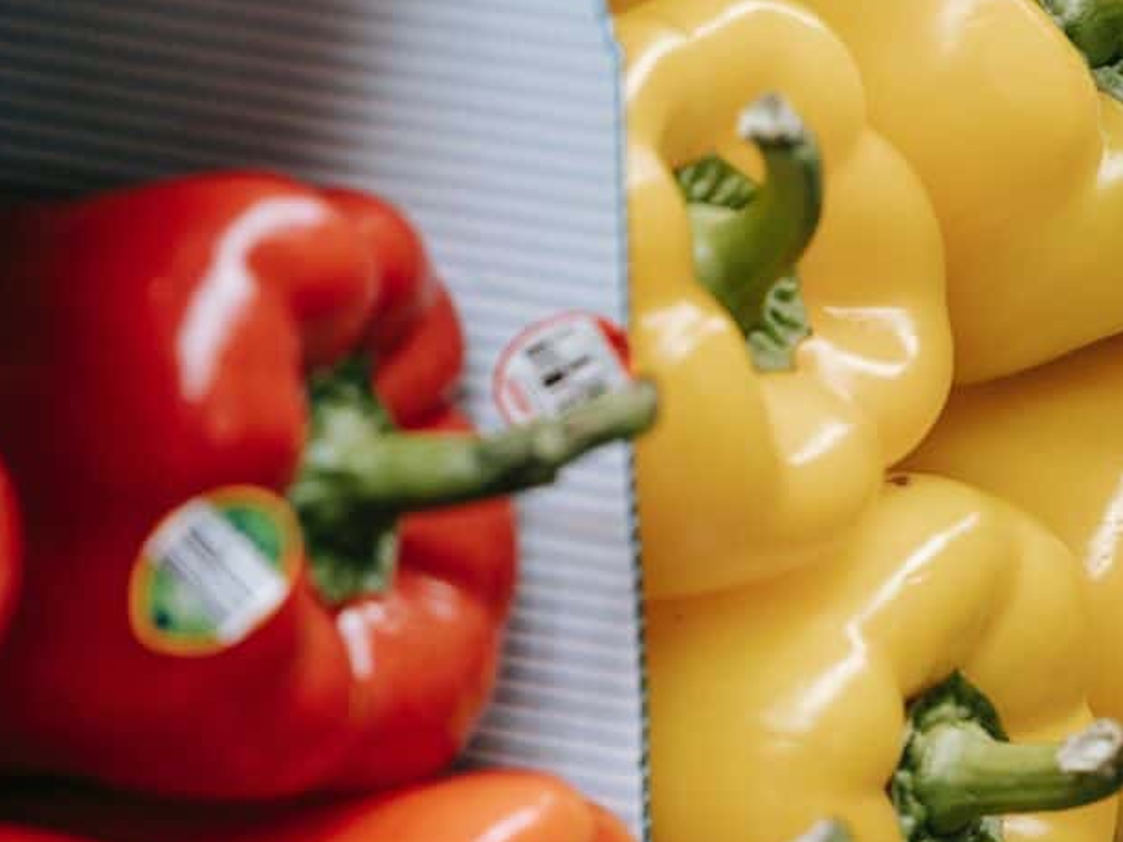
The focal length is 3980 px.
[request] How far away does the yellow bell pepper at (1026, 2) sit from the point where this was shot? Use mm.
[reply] 595
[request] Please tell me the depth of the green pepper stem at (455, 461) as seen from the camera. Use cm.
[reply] 49.4
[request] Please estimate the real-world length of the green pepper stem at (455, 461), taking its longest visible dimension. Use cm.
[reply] 4.7
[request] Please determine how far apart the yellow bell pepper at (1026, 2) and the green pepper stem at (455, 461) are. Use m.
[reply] 0.143
